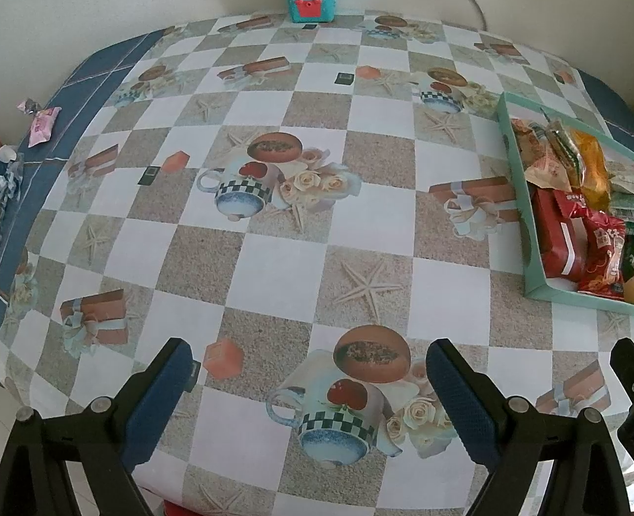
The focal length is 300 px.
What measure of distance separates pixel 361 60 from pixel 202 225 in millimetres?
285

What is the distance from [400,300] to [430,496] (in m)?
0.148

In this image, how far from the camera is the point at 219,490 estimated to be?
0.158 m

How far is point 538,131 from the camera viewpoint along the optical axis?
0.721 ft

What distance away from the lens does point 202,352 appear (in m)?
0.202

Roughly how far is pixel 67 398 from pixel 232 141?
302mm

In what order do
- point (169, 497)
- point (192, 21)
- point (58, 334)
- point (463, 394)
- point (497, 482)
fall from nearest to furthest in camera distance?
point (497, 482), point (463, 394), point (169, 497), point (58, 334), point (192, 21)

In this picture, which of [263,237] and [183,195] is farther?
[183,195]

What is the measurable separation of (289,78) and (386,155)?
16.4 centimetres

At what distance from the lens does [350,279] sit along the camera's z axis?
0.219 m

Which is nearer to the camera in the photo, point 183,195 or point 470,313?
point 470,313

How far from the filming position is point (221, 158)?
0.893ft

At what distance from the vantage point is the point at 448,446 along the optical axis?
16.4cm

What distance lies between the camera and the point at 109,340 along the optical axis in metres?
0.208

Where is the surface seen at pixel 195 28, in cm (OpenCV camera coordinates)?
(-22.2, -42.8, 41.1)

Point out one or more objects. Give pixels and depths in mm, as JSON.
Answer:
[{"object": "worktop", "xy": [259, 264], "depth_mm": 227}]

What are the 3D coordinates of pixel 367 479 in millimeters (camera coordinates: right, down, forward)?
(35, 146, 160)

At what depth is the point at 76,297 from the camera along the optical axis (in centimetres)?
22.4
